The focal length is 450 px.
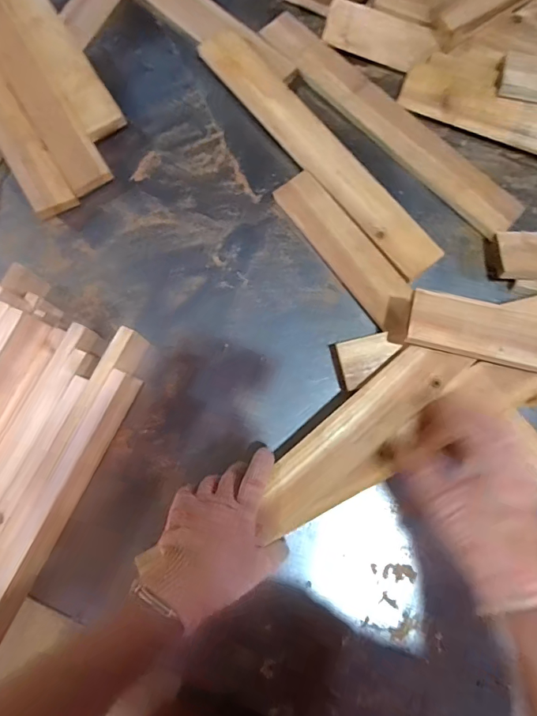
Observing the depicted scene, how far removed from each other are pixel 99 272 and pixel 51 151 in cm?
19.4

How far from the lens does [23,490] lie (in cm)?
52.3

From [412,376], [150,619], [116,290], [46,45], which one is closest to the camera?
[150,619]

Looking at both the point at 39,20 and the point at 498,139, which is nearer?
the point at 498,139

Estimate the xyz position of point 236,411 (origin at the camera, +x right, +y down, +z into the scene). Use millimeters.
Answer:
(-40, 68, 585)

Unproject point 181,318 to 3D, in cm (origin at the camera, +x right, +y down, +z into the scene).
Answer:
(-11.8, -5.4, 61.9)

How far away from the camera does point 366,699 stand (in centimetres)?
50.4

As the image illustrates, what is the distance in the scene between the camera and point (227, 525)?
457 millimetres

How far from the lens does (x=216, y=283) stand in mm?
628

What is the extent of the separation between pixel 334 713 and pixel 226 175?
2.290 ft

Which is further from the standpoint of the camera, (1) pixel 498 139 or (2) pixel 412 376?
(1) pixel 498 139

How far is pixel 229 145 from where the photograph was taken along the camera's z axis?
2.242 feet

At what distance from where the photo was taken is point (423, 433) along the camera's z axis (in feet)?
1.62

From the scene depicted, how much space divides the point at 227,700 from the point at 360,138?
29.03 inches

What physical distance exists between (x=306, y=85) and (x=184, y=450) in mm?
567

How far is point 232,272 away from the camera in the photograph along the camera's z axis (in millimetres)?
630

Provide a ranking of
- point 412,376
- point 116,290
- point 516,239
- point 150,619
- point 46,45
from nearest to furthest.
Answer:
point 150,619, point 412,376, point 516,239, point 116,290, point 46,45

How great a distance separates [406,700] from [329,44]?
0.90 meters

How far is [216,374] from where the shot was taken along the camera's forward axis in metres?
0.60

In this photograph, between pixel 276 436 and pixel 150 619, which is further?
pixel 276 436

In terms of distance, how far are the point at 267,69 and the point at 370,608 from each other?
75.5 centimetres

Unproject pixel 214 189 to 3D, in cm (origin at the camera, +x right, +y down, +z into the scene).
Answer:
(-7.9, -25.0, 66.6)

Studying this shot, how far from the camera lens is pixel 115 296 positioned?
0.63m
